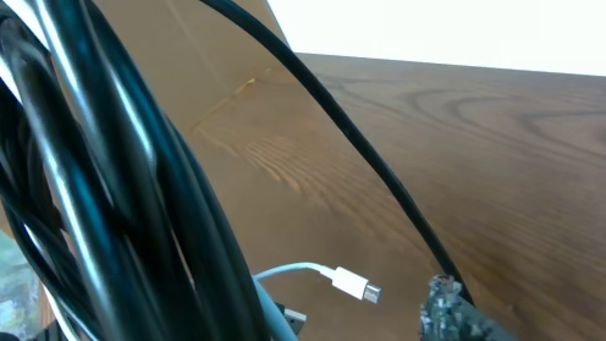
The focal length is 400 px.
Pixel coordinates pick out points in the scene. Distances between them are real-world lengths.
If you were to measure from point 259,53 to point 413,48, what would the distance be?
466mm

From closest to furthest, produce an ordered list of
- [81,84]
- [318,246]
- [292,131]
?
[81,84] → [318,246] → [292,131]

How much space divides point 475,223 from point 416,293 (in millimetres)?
104

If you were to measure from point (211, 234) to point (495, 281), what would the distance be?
0.365 meters

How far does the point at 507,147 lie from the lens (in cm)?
48.6

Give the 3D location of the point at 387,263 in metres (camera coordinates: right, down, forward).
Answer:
(0.094, 0.103, 0.438)

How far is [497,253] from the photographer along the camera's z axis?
388 millimetres

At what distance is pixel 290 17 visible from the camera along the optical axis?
3.270 ft

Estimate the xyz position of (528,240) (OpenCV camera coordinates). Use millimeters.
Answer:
(220, 68, 384)

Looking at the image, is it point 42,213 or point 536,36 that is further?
point 536,36

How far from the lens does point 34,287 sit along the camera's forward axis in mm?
904

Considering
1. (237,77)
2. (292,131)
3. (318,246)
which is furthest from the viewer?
(237,77)

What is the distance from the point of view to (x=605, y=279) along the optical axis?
0.327 meters

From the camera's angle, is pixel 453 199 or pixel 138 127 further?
pixel 453 199

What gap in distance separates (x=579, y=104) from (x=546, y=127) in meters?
0.052

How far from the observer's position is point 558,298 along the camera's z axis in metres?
0.331

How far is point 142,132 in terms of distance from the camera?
69 mm

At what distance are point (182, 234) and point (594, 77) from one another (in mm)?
602

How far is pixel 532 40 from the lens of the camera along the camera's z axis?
54.5 centimetres

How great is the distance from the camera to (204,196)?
0.076 m

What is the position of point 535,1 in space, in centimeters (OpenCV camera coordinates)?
(29.7, -21.5, 50.7)

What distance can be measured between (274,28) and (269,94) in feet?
0.732

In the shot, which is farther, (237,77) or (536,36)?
(237,77)
